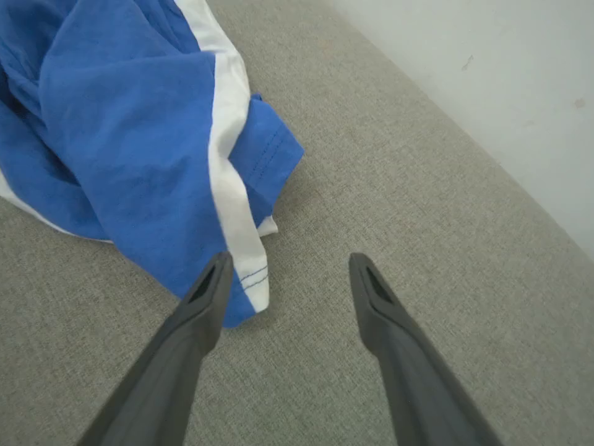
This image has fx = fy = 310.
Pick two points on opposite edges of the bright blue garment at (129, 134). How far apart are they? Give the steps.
True span ≈ 12.7 cm
Edges: (25, 204), (226, 70)
Span in pixels = √((226 - 25)² + (204 - 70)²) = 242 px
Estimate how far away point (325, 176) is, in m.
0.22
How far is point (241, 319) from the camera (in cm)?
14.8
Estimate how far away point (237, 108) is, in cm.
16.5
